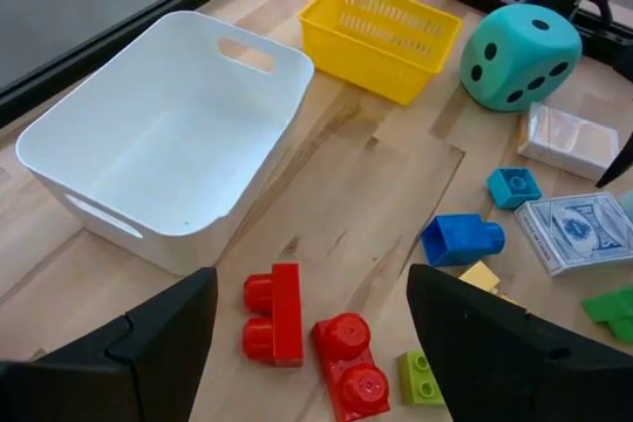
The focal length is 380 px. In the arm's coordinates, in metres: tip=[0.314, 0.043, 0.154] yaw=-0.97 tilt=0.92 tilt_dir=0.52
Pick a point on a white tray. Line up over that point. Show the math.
White tray: pixel (164, 129)
Going straight down, the gripper lands at: (267, 379)
Offset right in the picture ≈ -0.100 m
Offset up in the picture ≈ 0.214 m
Picture right, in the arm's axes = (cos(yaw), sin(yaw)) = (cos(-0.97), sin(-0.97)) = (0.565, -0.825)
Picture up, in the arm's axes = (-sin(yaw), cos(yaw)) = (0.825, 0.565)
Move = offset right · picture right + offset up · picture up = -0.100 · (0.565, -0.825) + 0.214 · (0.825, 0.565) = (0.120, 0.203) m
Target = tip + move = (0.314, 0.043) + (0.120, 0.203) = (0.434, 0.246) m
Distance to move = √(0.120² + 0.203²) = 0.236 m
Already lined up (within 0.02 m)? 0.236 ≥ 0.02, so no
